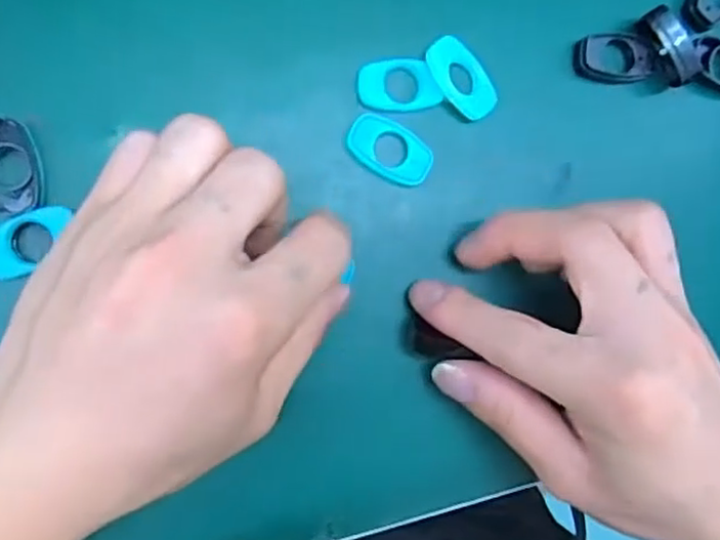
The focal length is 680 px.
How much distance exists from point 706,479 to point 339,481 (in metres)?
0.122

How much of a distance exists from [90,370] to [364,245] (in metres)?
0.116

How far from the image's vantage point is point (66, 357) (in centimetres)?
17.4

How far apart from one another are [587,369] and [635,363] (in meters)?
0.014

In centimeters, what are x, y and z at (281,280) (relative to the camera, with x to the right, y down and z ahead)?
(-2.1, 0.3, 18.2)

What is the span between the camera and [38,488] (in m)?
0.169

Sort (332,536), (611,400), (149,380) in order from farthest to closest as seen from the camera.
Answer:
(332,536)
(611,400)
(149,380)

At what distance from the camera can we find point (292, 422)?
257mm

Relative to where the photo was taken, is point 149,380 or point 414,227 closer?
point 149,380

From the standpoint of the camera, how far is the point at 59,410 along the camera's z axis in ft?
0.561

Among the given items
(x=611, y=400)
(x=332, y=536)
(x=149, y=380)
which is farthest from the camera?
(x=332, y=536)

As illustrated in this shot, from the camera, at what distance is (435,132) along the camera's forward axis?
258 mm

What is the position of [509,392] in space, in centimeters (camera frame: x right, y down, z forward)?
(5.1, 4.2, 23.3)

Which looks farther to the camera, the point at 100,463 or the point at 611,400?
the point at 611,400

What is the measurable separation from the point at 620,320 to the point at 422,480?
98 mm

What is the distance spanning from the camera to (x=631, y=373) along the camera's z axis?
20.6cm

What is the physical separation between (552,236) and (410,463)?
0.102 metres

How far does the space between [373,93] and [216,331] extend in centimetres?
12.2

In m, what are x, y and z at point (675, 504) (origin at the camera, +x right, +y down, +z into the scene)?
(0.097, 0.072, 0.214)

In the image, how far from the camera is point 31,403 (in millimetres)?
173

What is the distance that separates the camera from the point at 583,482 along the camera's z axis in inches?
8.79

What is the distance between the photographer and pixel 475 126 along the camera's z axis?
26.0 cm

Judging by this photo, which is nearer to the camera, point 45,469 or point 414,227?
point 45,469
